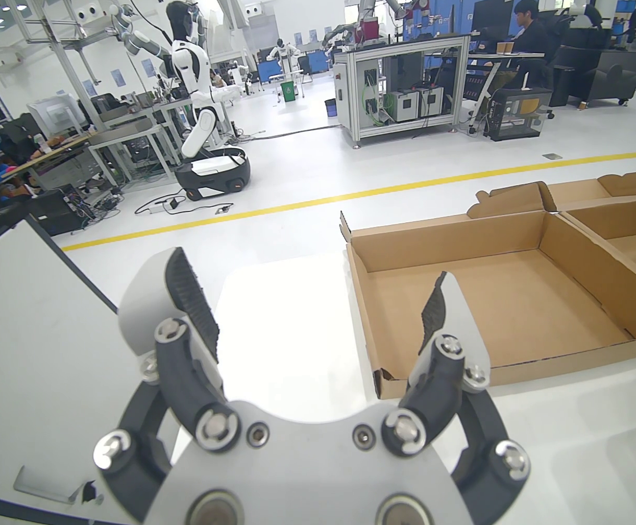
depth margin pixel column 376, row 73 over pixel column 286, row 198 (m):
0.35
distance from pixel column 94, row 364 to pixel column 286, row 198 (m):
1.93
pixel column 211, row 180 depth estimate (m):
2.38
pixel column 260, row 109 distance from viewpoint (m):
5.20
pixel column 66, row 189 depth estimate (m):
2.35
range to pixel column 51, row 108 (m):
2.62
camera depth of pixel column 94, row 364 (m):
0.45
